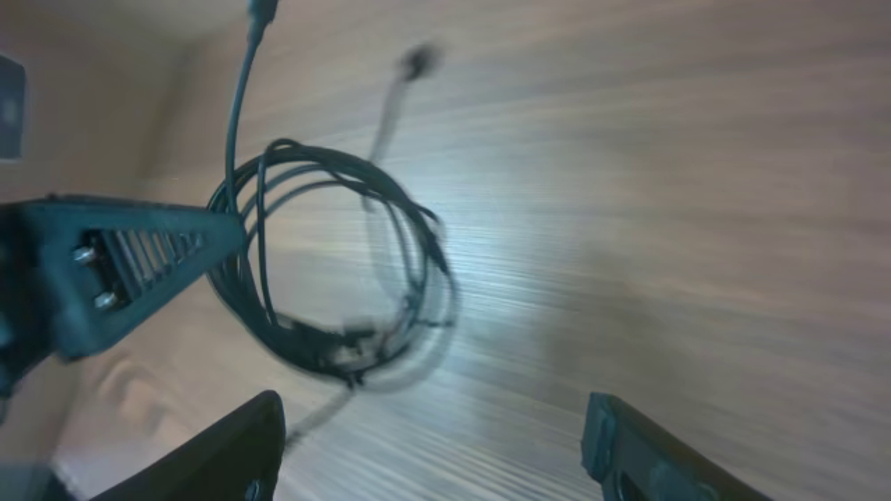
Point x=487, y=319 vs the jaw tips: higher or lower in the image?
higher

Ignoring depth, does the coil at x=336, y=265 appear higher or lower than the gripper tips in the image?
higher

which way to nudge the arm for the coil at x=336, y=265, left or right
left

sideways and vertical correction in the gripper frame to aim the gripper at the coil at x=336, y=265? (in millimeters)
left by 109; down by 134

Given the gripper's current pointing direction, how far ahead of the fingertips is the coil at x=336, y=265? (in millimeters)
339

